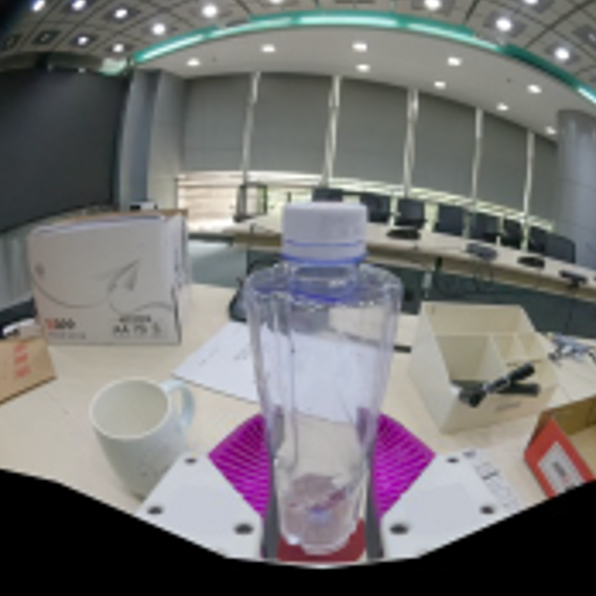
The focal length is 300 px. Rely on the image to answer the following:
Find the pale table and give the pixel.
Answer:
(42, 447)

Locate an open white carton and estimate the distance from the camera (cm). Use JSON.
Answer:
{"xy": [488, 361], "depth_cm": 38.3}

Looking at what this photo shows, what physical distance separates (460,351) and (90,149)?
15.985ft

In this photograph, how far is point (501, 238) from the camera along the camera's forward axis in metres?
4.435

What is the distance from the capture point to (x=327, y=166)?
4.550 m

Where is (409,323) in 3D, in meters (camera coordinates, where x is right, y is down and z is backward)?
(0.247, 0.058, -0.635)

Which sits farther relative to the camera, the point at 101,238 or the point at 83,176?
the point at 83,176

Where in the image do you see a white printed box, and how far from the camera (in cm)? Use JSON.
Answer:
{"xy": [104, 272], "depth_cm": 41.5}

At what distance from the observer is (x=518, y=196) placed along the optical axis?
4.311 meters

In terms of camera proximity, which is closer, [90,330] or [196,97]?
[90,330]

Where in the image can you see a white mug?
[138,429]

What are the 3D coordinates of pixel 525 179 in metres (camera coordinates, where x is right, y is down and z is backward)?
(4.333, -2.311, -4.158)

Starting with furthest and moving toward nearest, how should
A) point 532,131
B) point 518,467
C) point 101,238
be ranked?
point 532,131
point 101,238
point 518,467

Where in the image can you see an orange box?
(590,447)

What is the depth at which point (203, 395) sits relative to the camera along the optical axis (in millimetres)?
389

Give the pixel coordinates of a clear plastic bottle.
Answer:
[323, 378]

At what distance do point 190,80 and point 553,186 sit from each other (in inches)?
291.98

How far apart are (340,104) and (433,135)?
1663 mm

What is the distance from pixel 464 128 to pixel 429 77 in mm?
1314

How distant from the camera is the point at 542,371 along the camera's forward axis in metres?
0.348

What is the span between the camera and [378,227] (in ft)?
7.206

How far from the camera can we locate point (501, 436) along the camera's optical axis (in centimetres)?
30.6

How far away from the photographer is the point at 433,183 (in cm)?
449.7
